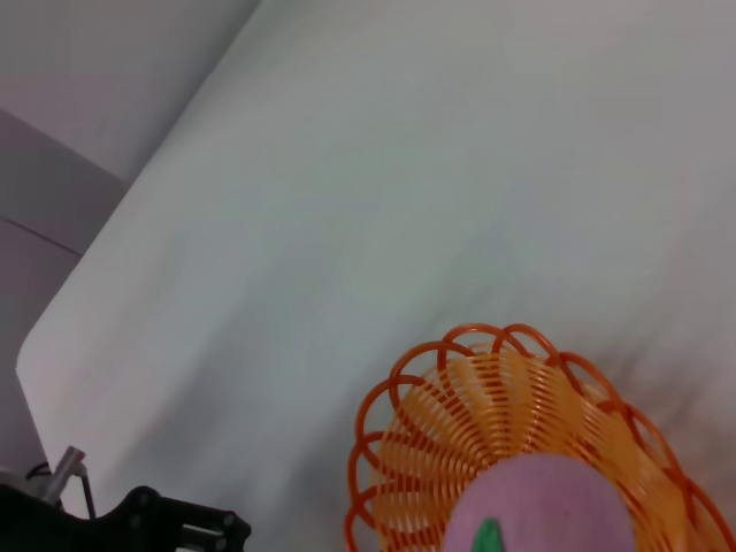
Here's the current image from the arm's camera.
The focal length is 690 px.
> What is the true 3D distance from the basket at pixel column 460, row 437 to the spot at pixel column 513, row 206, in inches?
5.1 in
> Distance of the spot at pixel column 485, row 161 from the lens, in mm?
399 mm
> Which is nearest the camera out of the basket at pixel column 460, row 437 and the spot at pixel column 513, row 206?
The basket at pixel column 460, row 437
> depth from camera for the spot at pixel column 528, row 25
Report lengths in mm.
426 mm
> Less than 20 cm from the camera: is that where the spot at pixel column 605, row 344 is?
No
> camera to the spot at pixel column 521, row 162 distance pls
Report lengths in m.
0.382 m
